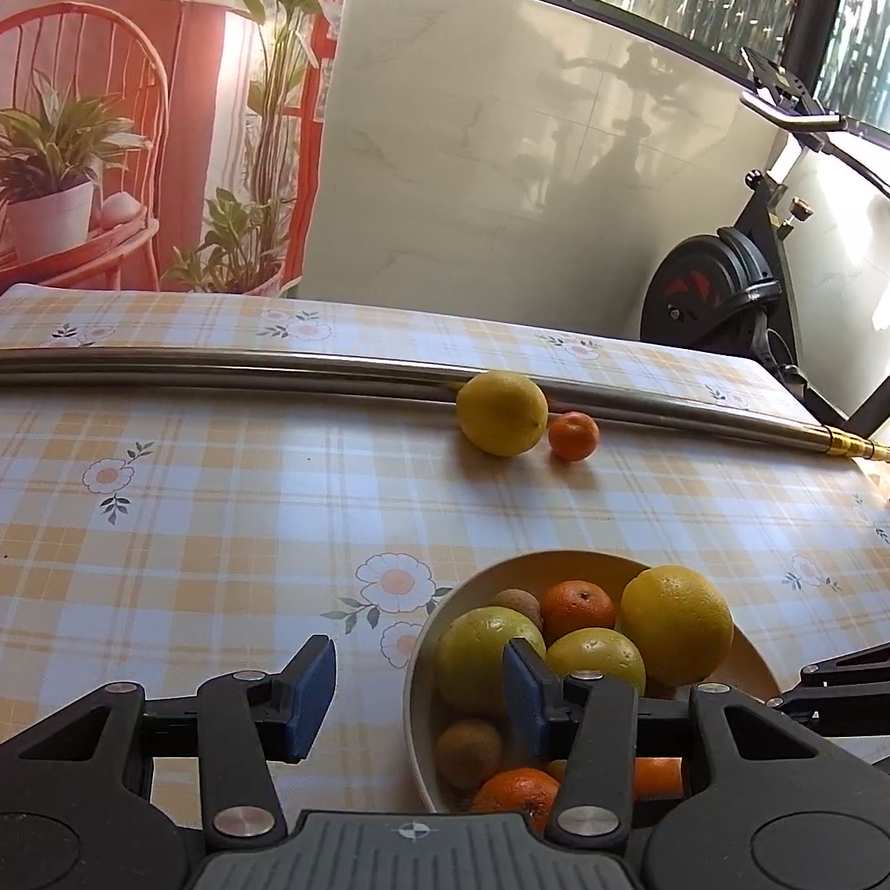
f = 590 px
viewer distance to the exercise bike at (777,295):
103.1 centimeters
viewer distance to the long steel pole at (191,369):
36.8 centimeters
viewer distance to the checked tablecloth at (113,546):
27.2 centimeters
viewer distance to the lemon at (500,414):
35.9 centimeters
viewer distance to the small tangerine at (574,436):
38.8 centimeters
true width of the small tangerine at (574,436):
3.7 centimeters
